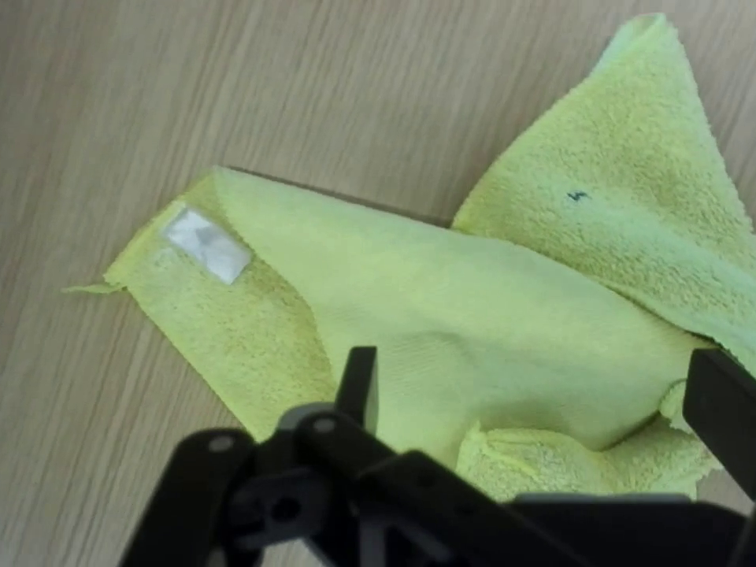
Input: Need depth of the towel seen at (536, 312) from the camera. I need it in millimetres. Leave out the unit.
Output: 203
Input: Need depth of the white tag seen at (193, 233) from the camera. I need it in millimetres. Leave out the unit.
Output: 250
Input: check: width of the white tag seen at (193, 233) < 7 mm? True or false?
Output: false
